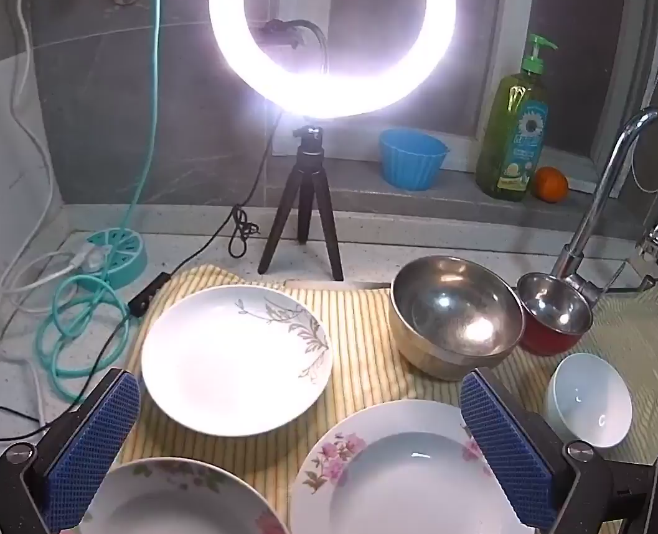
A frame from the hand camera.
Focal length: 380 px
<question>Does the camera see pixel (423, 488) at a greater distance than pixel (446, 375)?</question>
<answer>Nope</answer>
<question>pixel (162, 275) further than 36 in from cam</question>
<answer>Nope</answer>
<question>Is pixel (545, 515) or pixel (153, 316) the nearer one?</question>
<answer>Pixel (545, 515)</answer>
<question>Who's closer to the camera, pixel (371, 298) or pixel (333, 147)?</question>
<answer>Pixel (371, 298)</answer>
